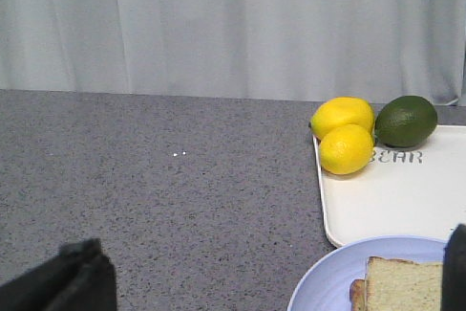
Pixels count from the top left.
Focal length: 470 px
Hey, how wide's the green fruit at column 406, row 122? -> roughly 7.7 centimeters
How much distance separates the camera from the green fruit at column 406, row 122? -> Somewhere near 59.7 centimeters.
